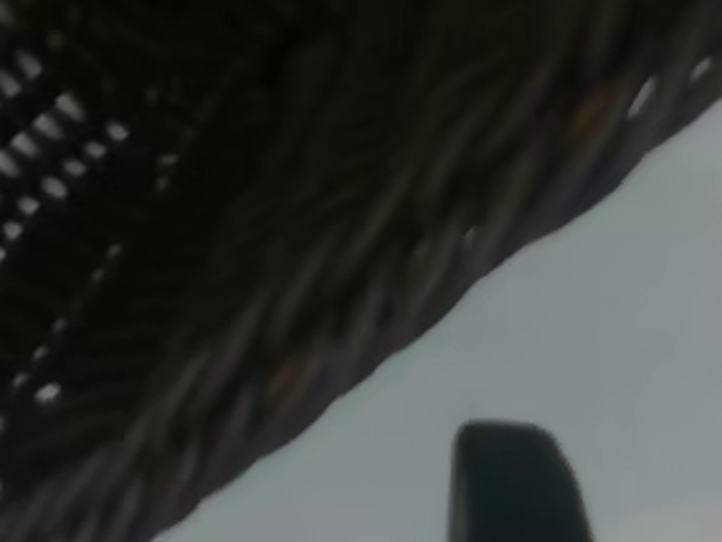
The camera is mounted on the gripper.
| the basket seen at <239, 295> z-depth | 0.172m |
| straight-line distance the basket seen at <239, 295> to point <571, 383> | 0.122m |
| additional distance point <571, 383> beyond point <333, 292> | 0.123m |
| closer to camera (point <361, 517> vs point <193, 495>) | Point <193, 495> |
